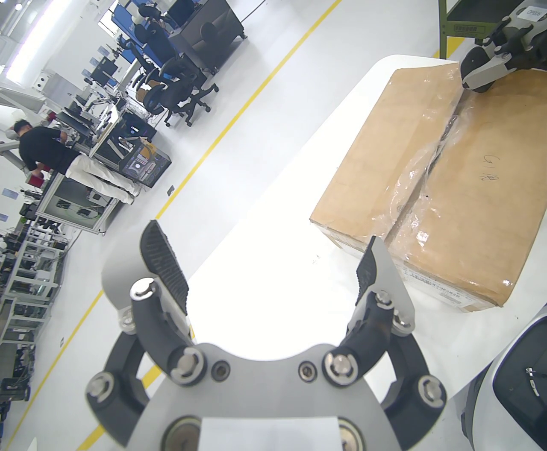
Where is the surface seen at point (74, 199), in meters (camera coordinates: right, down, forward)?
(-2.718, -0.398, 2.756)

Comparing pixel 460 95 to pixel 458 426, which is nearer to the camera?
pixel 460 95

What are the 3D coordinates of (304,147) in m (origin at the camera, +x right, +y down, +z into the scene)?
(0.114, -0.237, 0.604)

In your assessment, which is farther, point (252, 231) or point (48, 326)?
point (48, 326)

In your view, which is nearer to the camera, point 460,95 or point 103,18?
point 460,95

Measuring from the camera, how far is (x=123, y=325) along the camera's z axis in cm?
8.0

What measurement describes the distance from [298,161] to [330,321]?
430 mm

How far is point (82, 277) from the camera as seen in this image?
2933 millimetres

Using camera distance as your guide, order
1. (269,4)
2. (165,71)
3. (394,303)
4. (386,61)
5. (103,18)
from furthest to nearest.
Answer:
1. (103,18)
2. (269,4)
3. (165,71)
4. (386,61)
5. (394,303)

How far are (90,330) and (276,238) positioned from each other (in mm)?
2848

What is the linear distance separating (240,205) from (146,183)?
1.812 m

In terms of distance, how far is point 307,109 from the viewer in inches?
63.88

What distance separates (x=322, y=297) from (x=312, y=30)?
2.744 meters

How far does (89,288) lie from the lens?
2.633m

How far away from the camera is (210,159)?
2.153m

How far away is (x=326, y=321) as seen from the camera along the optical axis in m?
0.411

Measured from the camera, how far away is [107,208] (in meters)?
2.966

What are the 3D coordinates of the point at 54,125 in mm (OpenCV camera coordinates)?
(-2870, -1392, 2535)

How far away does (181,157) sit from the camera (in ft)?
8.398

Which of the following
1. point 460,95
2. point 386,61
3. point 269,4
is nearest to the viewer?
point 460,95

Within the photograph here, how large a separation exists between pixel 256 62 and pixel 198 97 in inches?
33.81

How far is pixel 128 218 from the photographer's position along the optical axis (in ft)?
9.087

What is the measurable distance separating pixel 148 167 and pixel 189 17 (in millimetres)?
2161
